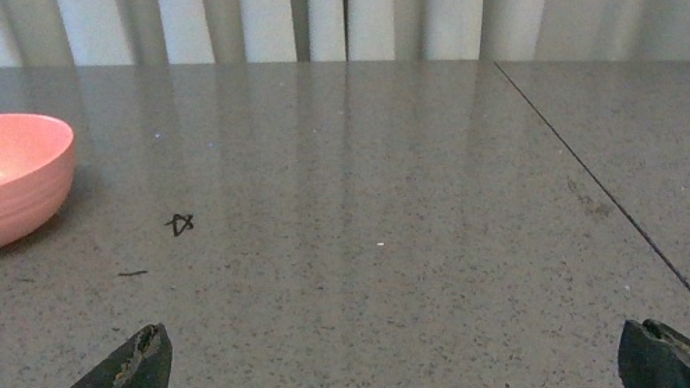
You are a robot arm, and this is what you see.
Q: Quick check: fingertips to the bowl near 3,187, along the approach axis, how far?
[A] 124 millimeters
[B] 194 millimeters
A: [B]
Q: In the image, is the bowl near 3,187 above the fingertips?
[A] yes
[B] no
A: [A]
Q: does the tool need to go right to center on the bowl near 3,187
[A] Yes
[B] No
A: [B]
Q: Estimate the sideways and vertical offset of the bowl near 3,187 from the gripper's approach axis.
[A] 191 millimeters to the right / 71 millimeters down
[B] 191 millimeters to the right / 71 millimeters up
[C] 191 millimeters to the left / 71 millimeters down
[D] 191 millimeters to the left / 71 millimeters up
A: [C]
